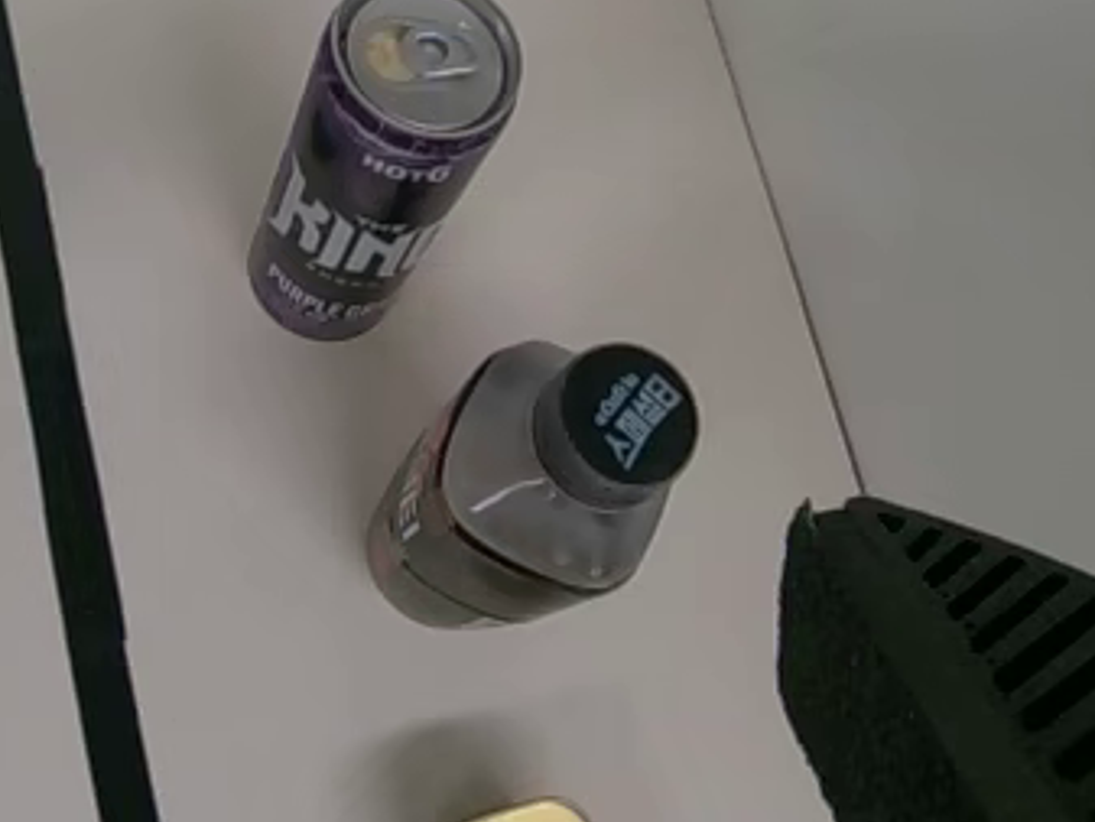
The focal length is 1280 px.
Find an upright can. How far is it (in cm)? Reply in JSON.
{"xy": [378, 167], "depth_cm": 36.0}
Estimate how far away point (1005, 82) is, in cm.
43.7
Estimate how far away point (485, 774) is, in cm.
45.6
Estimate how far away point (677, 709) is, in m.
0.483
